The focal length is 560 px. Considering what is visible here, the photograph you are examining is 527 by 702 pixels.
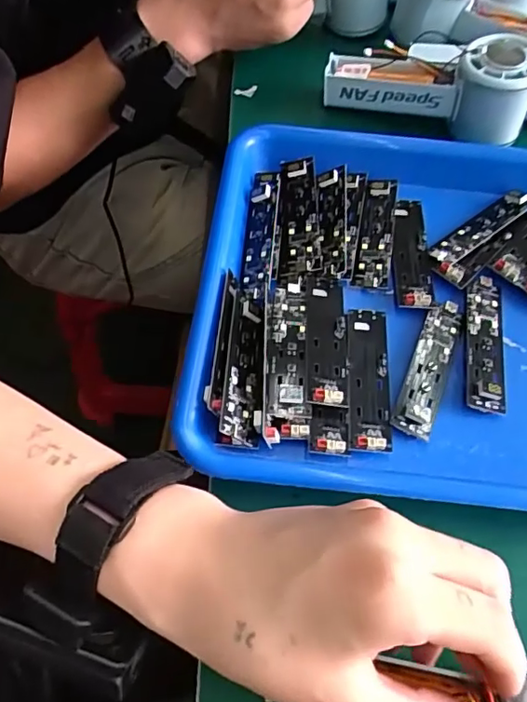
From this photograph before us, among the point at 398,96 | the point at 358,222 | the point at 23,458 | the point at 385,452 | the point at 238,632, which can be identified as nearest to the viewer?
the point at 238,632

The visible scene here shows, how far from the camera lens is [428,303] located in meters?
0.347

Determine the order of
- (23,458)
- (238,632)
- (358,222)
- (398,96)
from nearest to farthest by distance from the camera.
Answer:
1. (238,632)
2. (23,458)
3. (358,222)
4. (398,96)

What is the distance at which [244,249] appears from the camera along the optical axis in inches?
14.49

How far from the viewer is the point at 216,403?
0.292 m

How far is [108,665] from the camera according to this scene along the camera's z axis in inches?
8.86

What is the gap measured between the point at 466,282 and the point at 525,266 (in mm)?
44

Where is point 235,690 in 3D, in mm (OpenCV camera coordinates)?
(-13, 156, 257)

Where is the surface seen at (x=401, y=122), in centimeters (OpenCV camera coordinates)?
(10.9, -18.0, 44.0)

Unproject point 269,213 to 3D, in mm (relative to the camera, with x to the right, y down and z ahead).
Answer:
(4, -92, 373)

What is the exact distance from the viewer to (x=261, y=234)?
36.6 centimetres

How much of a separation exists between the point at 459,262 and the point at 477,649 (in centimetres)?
23.8

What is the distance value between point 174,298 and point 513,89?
15.28 inches

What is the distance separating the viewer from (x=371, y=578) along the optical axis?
0.613ft

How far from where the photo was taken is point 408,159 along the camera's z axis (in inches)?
15.52

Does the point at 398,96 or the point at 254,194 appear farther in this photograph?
the point at 398,96

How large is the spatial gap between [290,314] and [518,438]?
0.148 meters

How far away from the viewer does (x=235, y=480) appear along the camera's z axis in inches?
10.86

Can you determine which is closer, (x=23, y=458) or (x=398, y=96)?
(x=23, y=458)

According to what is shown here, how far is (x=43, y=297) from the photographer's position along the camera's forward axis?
130.1 cm

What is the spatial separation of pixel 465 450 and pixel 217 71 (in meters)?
0.578

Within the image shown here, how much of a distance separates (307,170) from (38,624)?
309 millimetres
